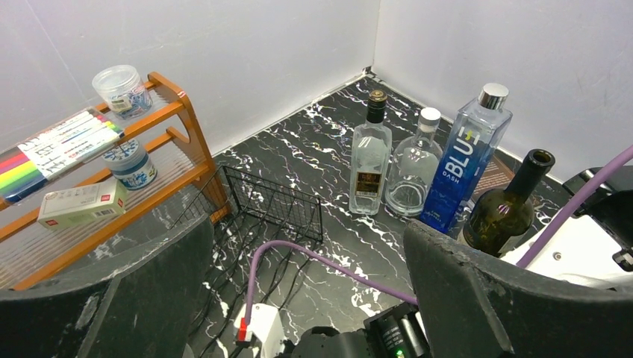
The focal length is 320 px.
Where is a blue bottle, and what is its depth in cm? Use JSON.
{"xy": [482, 121], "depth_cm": 44.7}
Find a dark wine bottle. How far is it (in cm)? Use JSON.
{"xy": [497, 224], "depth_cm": 43.9}
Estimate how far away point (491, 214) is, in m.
0.44
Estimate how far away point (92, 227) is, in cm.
51.4
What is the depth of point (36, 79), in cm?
53.4
